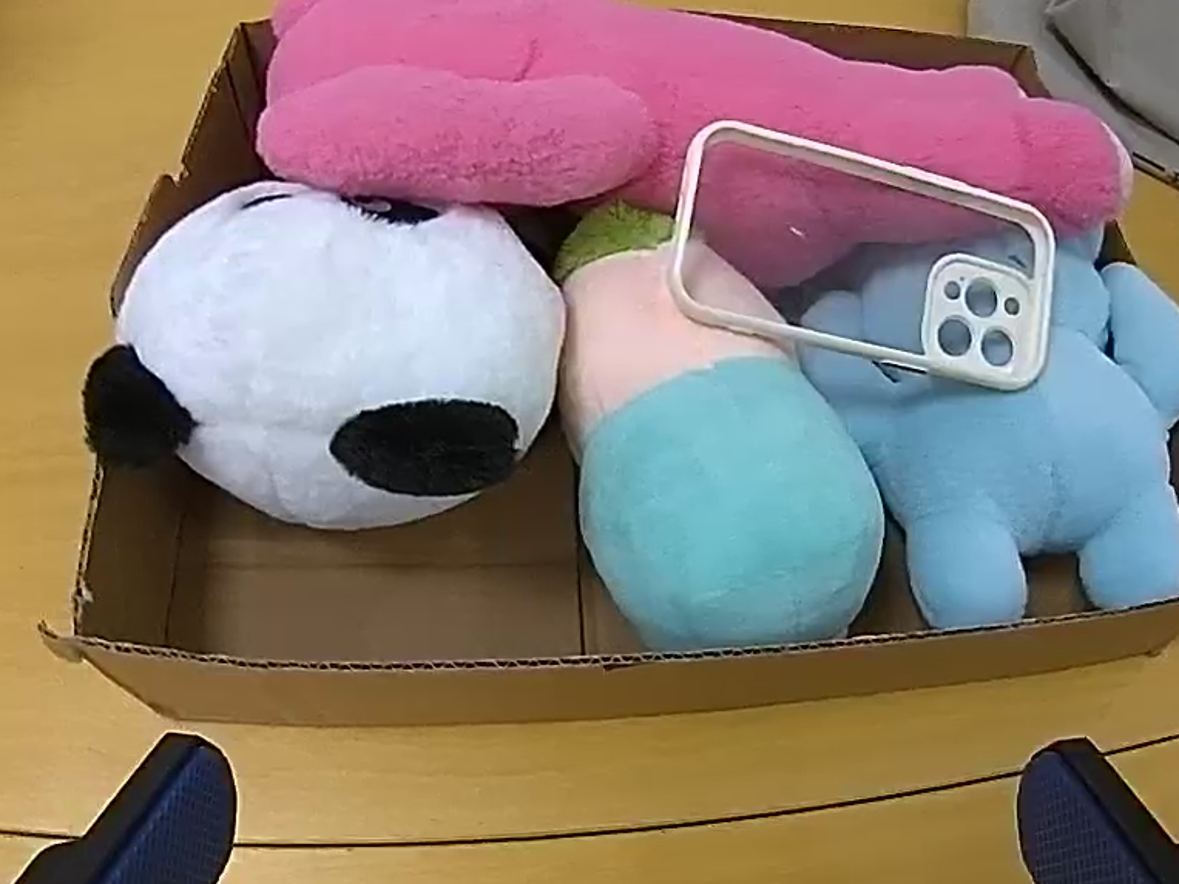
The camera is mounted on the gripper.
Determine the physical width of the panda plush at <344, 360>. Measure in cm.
11.0 cm
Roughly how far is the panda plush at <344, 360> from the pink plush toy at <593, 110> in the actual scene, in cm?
12.8 cm
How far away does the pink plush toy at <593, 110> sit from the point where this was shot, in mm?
325 mm
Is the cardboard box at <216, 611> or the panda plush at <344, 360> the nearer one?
the panda plush
